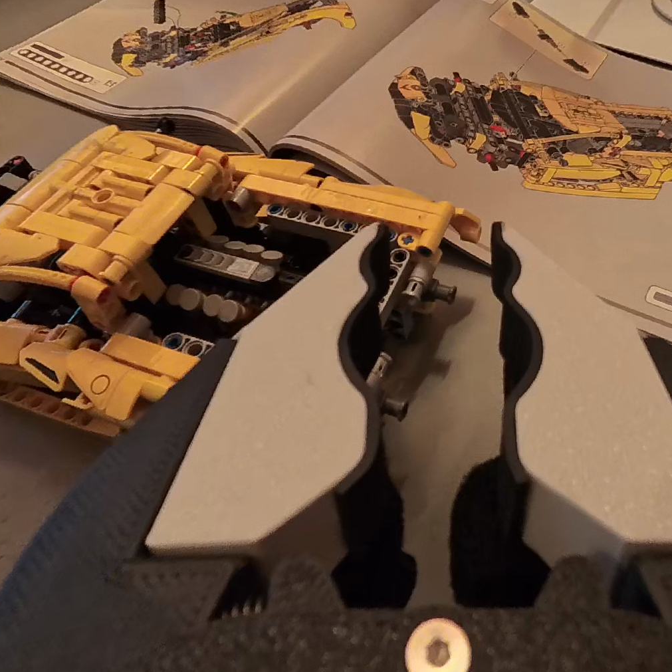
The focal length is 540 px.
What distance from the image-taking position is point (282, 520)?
7.0 cm

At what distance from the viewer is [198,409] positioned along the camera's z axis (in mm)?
88

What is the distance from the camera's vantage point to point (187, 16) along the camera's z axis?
40.9 centimetres

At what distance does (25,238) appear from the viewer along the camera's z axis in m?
0.194

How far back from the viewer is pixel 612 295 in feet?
0.681

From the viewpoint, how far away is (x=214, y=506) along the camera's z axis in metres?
0.074

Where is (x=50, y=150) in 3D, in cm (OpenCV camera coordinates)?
(-15.8, -11.1, 34.5)

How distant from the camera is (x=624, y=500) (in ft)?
0.207

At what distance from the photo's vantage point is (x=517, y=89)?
274 millimetres

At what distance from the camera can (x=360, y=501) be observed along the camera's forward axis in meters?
0.074
